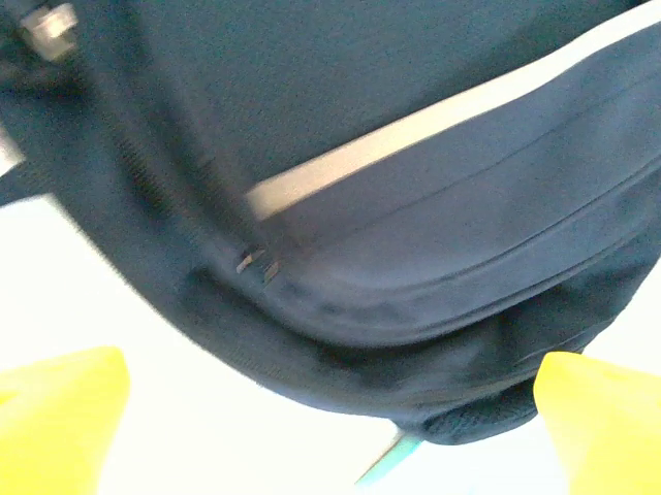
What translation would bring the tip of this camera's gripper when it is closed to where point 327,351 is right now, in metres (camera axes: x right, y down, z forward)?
(-0.001, 0.011, 0.060)

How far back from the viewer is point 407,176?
5.77 inches

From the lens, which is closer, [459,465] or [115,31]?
[115,31]

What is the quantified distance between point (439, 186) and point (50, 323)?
18.2 cm

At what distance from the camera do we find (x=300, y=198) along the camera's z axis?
13.7 centimetres

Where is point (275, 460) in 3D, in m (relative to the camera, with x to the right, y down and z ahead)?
(-0.029, 0.118, 0.221)

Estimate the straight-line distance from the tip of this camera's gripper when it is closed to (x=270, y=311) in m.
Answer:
0.056

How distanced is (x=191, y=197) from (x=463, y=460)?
24.3 centimetres

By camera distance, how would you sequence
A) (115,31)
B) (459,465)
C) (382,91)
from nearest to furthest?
1. (115,31)
2. (382,91)
3. (459,465)

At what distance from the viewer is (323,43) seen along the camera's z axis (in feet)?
0.464

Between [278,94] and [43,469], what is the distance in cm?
11.7

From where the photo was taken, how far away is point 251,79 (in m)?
0.133

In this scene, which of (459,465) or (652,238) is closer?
(652,238)

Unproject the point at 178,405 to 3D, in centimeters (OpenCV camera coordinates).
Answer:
(-7.6, 8.1, 20.3)

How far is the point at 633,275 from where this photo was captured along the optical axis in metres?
0.203

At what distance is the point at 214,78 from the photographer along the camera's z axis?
0.130 metres

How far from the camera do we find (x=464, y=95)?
15.0cm

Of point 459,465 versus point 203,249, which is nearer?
point 203,249

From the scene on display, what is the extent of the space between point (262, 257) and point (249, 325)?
0.085 feet

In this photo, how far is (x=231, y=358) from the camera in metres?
0.143

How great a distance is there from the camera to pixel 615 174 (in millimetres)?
175

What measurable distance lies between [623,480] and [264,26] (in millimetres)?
150

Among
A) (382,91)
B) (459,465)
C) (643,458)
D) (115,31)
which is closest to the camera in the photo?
(643,458)

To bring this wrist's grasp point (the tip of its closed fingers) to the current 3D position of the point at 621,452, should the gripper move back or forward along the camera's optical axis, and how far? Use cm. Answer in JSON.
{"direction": "back", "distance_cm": 2.7}

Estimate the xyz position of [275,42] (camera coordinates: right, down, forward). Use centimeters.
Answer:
(-1.8, -6.9, 13.6)

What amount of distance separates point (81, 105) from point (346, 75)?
8.8 cm

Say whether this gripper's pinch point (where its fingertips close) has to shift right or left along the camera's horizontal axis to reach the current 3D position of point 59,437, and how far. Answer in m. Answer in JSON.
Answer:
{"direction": "left", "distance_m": 0.050}
